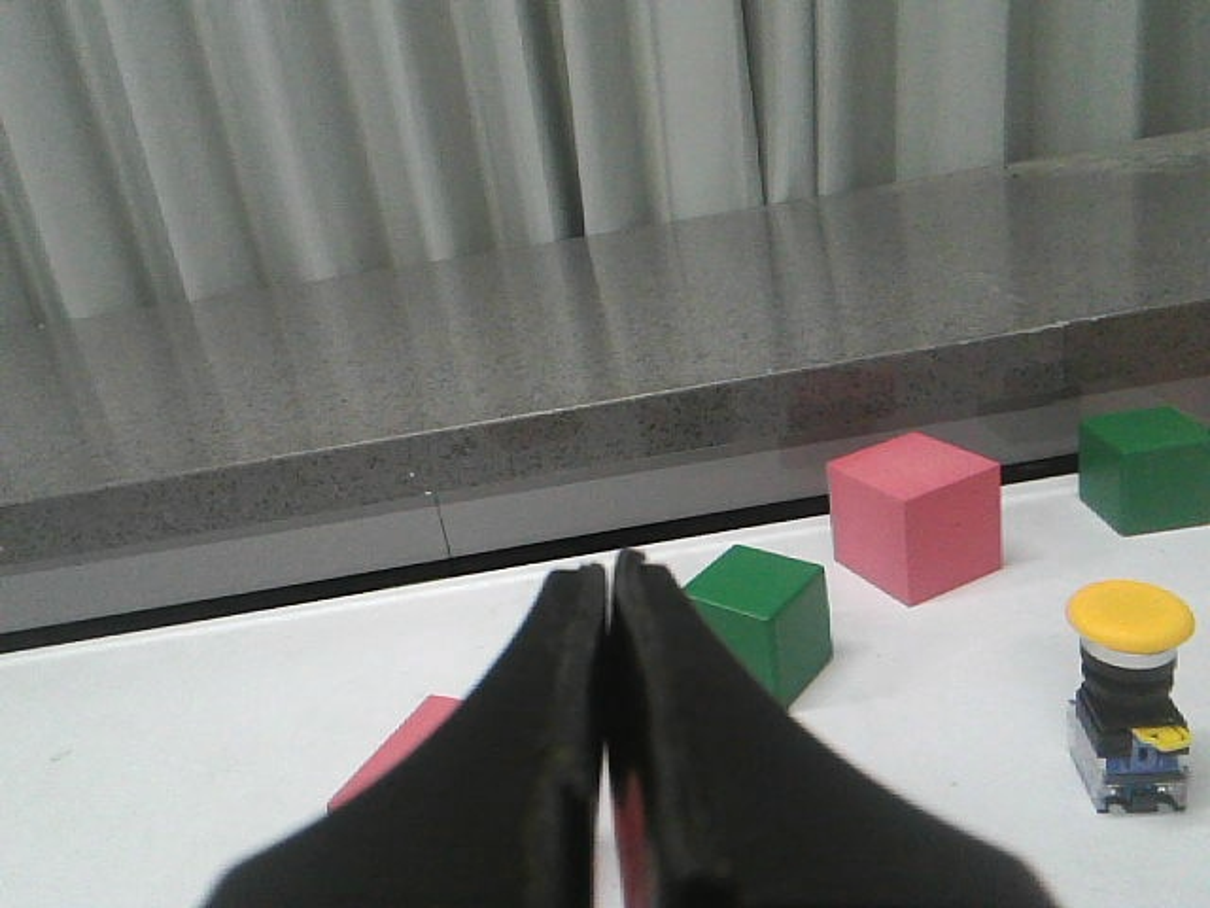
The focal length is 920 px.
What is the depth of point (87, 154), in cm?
111.3
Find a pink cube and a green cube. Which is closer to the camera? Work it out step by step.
Pink cube: at (914, 496), depth ≈ 44.8 cm
Green cube: at (762, 600), depth ≈ 40.4 cm
Compare the depths: 40.4 < 44.8
Closer: green cube
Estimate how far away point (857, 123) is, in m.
1.139
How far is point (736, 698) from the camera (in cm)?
8.4
